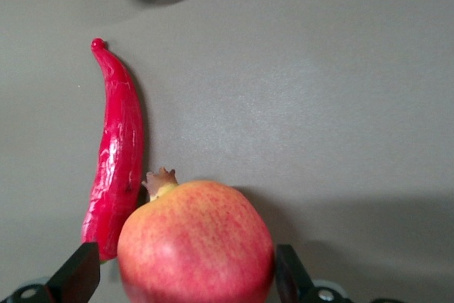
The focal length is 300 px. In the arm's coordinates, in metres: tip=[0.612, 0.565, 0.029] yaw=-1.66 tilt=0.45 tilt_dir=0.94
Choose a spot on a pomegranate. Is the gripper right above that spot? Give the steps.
Pomegranate: at (193, 253)
Spot straight below the gripper: (190, 250)
Error right in the image ≈ 0.020 m
Error up in the image ≈ 0.010 m
Image right, in the arm's axes = (cos(yaw), sin(yaw)) = (cos(-1.66), sin(-1.66)) = (-0.089, -0.996)
Image up, in the arm's axes = (-sin(yaw), cos(yaw)) = (0.996, -0.089)
Move = error right × image right + error up × image up = 0.020 × (-0.089, -0.996) + 0.010 × (0.996, -0.089) = (0.008, -0.021) m
Goal = tip + move = (0.612, 0.565) + (0.008, -0.021) = (0.620, 0.544) m
Length of the move = √(0.008² + (-0.021)²) = 0.022 m
Lined up (within 0.02 m)? 0.022 ≥ 0.02, so no
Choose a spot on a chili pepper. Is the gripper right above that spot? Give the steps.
Chili pepper: at (115, 156)
Spot straight below the gripper: (190, 250)
Error right in the image ≈ -0.055 m
Error up in the image ≈ 0.054 m
Image right, in the arm's axes = (cos(yaw), sin(yaw)) = (cos(-1.66), sin(-1.66)) = (-0.089, -0.996)
Image up, in the arm's axes = (-sin(yaw), cos(yaw)) = (0.996, -0.089)
Move = error right × image right + error up × image up = -0.055 × (-0.089, -0.996) + 0.054 × (0.996, -0.089) = (0.059, 0.050) m
Goal = tip + move = (0.612, 0.565) + (0.059, 0.050) = (0.671, 0.615) m
Length of the move = √(0.059² + 0.050²) = 0.077 m
Lined up (within 0.02 m)? 0.077 ≥ 0.02, so no
